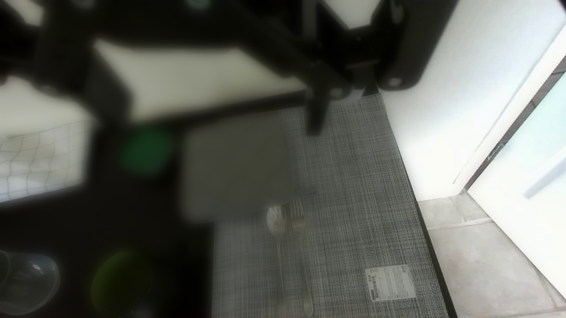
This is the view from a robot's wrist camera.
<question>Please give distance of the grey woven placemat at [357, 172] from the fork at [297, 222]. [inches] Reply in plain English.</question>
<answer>My estimate is 5.3 inches.</answer>
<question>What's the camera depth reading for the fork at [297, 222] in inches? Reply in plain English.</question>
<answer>About 20.8 inches from the camera.</answer>
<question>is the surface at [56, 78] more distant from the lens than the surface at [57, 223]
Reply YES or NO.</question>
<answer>NO</answer>
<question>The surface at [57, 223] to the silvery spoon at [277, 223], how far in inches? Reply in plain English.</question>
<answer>16.5 inches</answer>
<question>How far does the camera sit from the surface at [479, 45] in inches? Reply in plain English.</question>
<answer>Around 25.1 inches.</answer>
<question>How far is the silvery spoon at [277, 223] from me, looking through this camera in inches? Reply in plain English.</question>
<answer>It's roughly 20.8 inches from the lens.</answer>
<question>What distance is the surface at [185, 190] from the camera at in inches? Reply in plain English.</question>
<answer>Roughly 23.2 inches.</answer>
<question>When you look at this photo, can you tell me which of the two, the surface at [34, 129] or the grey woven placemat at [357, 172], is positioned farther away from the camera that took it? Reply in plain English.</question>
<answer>the surface at [34, 129]</answer>
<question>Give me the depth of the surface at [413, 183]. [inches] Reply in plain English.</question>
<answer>The surface at [413, 183] sits about 43.8 inches away.</answer>
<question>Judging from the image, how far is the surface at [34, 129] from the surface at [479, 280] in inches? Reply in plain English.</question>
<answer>Roughly 53.2 inches.</answer>
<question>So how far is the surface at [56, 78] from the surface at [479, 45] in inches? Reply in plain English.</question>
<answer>It's about 28.8 inches.</answer>
